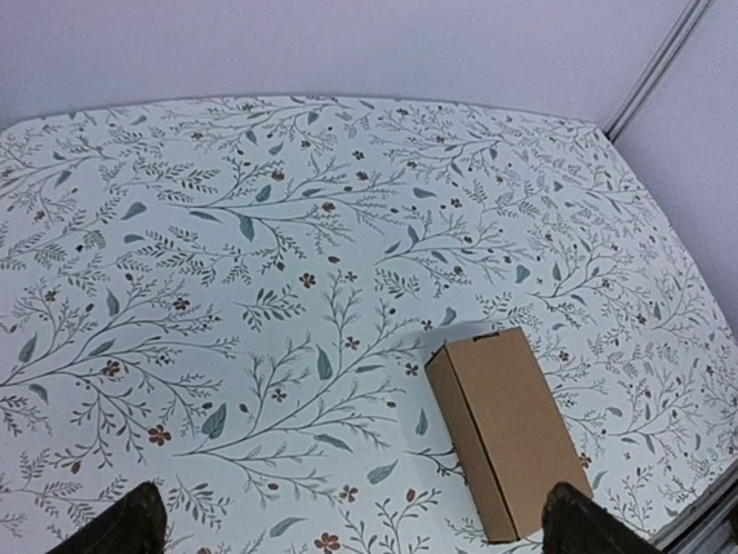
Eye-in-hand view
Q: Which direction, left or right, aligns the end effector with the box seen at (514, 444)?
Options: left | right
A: right
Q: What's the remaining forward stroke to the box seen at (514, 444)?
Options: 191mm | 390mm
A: 191mm
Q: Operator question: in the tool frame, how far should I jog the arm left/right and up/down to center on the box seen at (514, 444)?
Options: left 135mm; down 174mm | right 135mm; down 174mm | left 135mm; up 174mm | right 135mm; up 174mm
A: right 135mm; down 174mm
